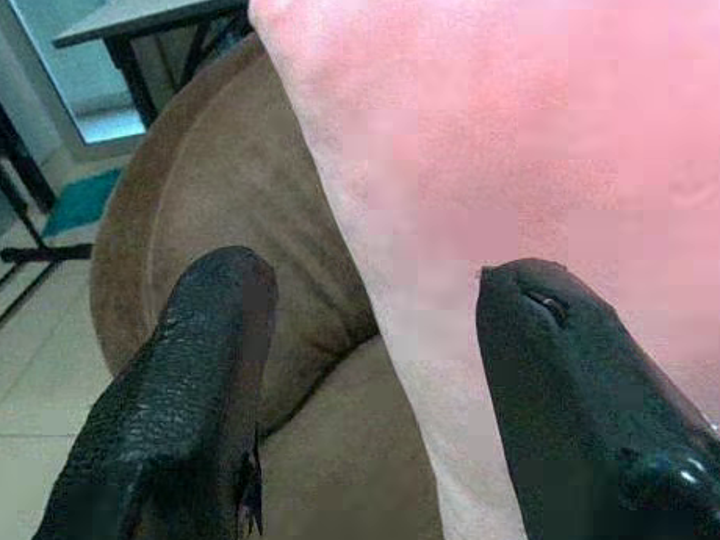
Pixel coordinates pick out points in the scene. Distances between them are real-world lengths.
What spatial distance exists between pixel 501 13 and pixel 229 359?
169mm

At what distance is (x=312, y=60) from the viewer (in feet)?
0.751

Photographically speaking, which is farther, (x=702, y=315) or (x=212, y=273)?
(x=702, y=315)

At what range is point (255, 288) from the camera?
9.2cm

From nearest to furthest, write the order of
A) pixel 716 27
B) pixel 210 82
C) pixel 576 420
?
pixel 576 420 → pixel 716 27 → pixel 210 82

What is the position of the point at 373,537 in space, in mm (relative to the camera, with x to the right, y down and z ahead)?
(11, 222, 549)

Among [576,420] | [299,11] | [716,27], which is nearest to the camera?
[576,420]

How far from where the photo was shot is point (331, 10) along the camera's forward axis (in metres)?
0.220

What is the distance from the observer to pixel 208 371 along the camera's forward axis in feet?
0.217

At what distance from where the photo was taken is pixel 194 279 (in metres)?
0.086

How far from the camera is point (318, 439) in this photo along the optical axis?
662 mm

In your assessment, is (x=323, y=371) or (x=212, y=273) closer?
(x=212, y=273)

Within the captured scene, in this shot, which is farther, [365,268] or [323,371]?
[323,371]

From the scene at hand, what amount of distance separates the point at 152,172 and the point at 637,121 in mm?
529

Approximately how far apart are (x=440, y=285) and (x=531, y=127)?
2.89 inches

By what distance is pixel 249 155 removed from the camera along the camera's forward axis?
25.69 inches

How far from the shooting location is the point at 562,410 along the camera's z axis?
0.235ft

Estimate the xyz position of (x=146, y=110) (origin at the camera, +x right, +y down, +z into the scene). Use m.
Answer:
(-0.356, -0.267, 1.041)

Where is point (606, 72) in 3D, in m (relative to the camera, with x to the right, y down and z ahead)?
(0.074, -0.060, 0.194)

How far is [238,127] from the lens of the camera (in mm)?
655

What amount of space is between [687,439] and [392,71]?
0.578 ft

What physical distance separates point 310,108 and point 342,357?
54.1 cm

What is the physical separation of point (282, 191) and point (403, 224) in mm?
439
